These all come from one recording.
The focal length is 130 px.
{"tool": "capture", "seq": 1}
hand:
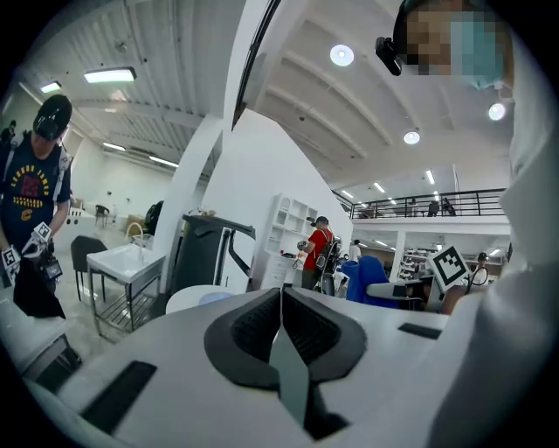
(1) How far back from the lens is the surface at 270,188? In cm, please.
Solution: 264 cm.
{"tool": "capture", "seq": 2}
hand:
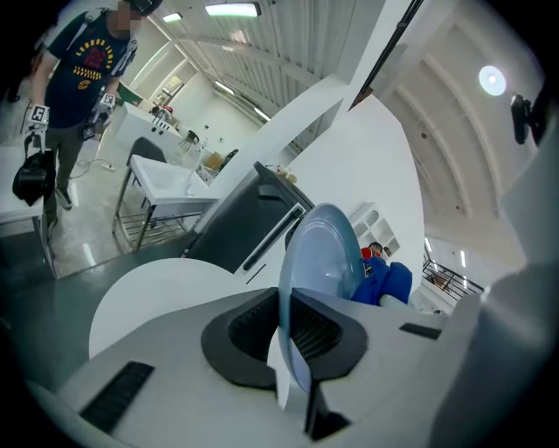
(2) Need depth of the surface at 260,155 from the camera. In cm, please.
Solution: 113 cm.
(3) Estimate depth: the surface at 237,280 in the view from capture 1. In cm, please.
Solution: 112 cm.
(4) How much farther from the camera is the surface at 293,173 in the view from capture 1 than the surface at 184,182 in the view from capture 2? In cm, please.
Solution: 209 cm.
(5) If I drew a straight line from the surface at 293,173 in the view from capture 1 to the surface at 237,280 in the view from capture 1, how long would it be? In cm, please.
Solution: 250 cm.
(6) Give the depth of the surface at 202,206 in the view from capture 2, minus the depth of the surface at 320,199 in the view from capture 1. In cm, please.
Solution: -206 cm.
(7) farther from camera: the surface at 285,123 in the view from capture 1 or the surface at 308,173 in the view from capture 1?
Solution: The surface at 285,123 in the view from capture 1.
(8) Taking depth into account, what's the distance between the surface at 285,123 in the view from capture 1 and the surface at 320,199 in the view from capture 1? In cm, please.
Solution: 394 cm.
